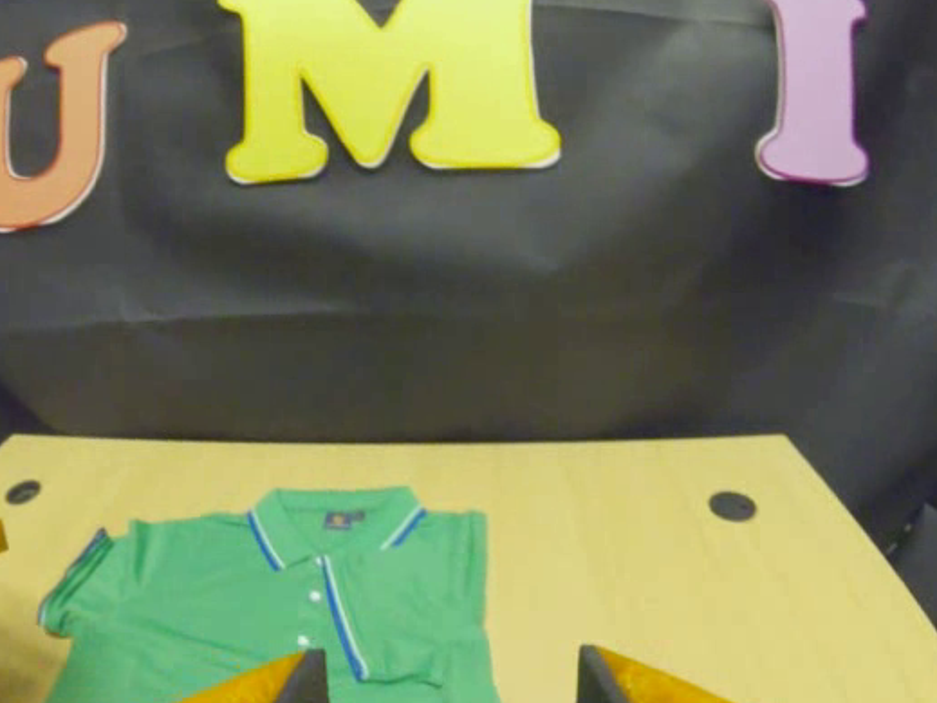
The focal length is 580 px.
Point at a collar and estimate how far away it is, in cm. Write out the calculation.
Location: (309, 523)
Endpoints: (254, 533), (419, 503)
Span in pixels = √((419 - 254)² + (533 - 503)²) = 168 px
Real span ≈ 17.2 cm
Depth = focal length · real span / span in pixels = 580 · 17.2 / 168 = 59.4 cm
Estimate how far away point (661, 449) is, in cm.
67.5
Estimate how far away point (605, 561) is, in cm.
50.2
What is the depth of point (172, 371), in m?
0.673
